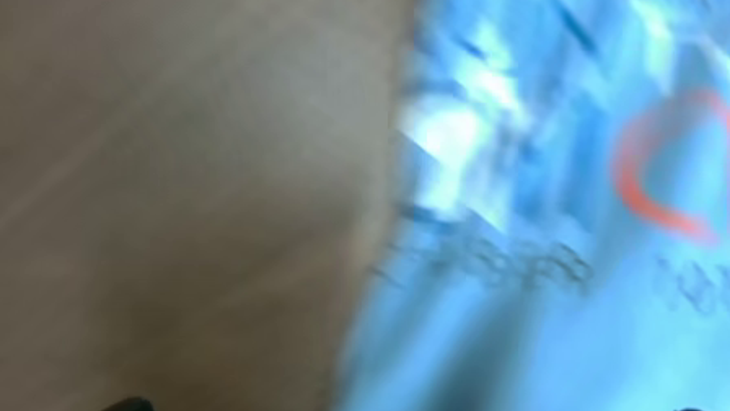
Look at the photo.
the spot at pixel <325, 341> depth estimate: 21.4 centimeters
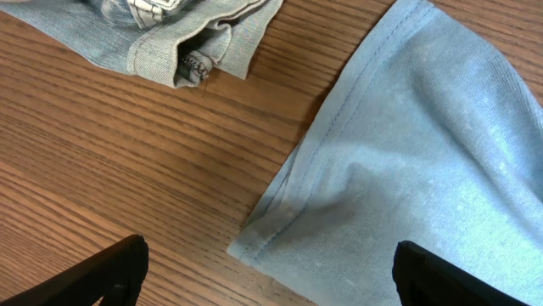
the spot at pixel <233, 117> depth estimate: 16.2 centimeters
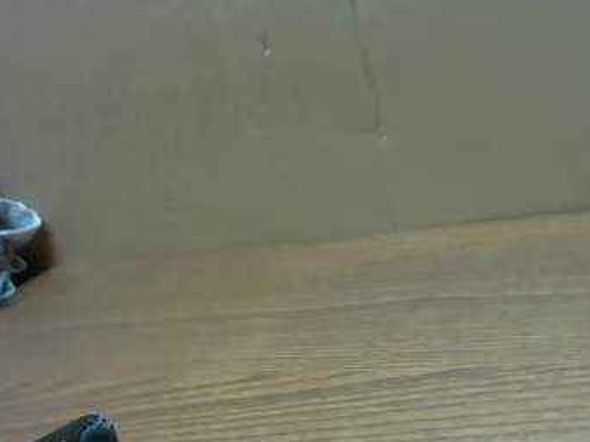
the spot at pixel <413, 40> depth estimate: 54.5 centimeters
